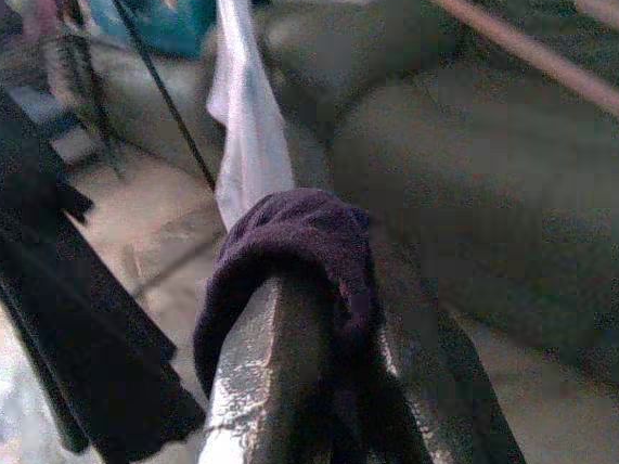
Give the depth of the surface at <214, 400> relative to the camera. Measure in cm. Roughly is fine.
Looks like 6 cm.
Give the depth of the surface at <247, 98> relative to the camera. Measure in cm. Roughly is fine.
Looks like 62 cm.
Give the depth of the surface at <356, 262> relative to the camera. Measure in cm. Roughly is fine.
Looks like 7 cm.
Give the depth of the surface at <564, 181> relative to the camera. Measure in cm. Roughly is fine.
Looks like 62 cm.
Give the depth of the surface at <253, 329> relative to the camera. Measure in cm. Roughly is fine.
Looks like 6 cm.
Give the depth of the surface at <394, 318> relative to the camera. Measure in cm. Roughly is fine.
Looks like 6 cm.
